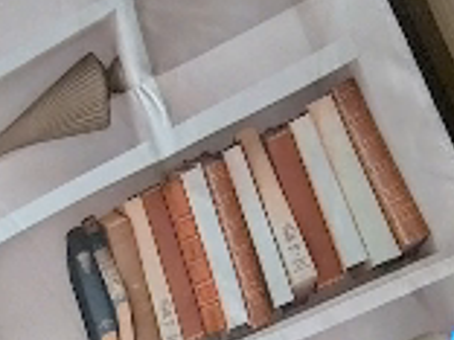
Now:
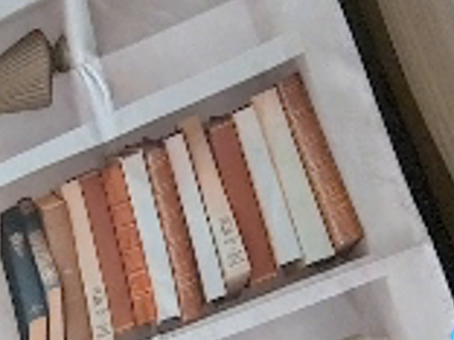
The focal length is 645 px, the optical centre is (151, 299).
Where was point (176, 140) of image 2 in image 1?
[234, 152]
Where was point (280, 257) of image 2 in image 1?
[346, 260]
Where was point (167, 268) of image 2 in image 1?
[233, 278]
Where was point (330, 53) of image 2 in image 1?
[383, 57]
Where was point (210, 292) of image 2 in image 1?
[278, 298]
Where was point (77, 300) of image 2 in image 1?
[145, 313]
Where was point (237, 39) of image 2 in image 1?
[290, 49]
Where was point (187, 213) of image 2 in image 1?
[249, 222]
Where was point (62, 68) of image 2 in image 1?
[118, 89]
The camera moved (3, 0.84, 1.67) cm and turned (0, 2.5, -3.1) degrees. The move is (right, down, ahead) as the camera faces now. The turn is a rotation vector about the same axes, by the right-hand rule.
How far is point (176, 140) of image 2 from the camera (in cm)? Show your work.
Match in image 1: (234, 152)
Lens distortion: small, but non-square pixels can throw off triangulation
Depth by eye: about 49.3 cm
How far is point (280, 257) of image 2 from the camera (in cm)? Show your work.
Match in image 1: (346, 260)
Lens distortion: small
With the camera's turn undone = (346, 260) rotated by (0, -2.5, 3.1) degrees = (317, 270)
Parallax in x = 317 - 280 = 37 px
Pixels from centre = 317 - 151 = 166 px
Depth = (focal length * move right - pixels from centre * move ahead) / parallax = (645 * 3 - 166 * 1.67) / 37 = (1935 - 277.22) / 37 = 1657.78 / 37 = 44.8 cm
